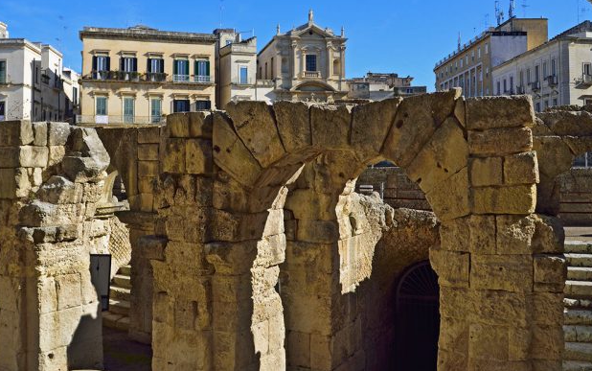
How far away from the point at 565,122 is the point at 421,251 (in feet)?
20.2

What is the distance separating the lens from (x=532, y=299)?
594cm

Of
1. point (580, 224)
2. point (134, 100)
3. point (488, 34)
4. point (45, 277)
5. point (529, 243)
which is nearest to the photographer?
point (529, 243)

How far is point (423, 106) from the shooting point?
6199 mm

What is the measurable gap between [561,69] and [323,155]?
3030 centimetres

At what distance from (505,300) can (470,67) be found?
147 ft

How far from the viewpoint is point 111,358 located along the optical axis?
12183 millimetres

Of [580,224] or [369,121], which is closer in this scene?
[369,121]

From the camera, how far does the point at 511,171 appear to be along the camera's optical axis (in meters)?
5.86

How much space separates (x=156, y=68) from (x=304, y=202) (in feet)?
90.1

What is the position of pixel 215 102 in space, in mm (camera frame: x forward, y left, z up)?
(37462, 4952, 5095)

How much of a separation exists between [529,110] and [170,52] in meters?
32.5

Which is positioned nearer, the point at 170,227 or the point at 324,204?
the point at 170,227

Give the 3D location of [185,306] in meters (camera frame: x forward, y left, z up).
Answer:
(7.36, 1.33, -1.45)

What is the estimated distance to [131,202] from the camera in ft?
45.3

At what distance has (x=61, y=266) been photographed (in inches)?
389

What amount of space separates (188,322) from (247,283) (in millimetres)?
847

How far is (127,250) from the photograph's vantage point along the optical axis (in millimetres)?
17177

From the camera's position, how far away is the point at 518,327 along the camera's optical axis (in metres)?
5.88

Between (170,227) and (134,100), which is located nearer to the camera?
(170,227)

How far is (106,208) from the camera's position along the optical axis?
53.1 ft

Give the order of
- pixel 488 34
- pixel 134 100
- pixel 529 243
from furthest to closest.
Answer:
pixel 488 34, pixel 134 100, pixel 529 243

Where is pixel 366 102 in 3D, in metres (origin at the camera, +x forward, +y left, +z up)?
(6.81, -0.77, 0.91)
